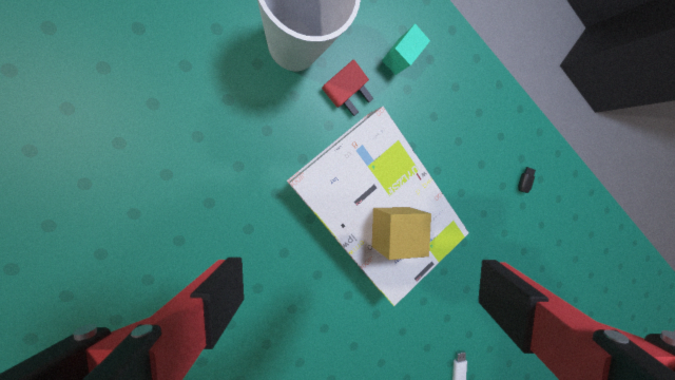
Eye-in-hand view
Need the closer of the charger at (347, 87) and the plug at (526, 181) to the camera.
charger
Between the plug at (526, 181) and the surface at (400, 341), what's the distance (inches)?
10.2
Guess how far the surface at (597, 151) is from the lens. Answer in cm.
137.6
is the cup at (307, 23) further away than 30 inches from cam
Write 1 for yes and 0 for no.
0
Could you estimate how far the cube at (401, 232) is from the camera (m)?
0.239
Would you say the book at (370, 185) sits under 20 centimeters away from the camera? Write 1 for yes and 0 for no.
0
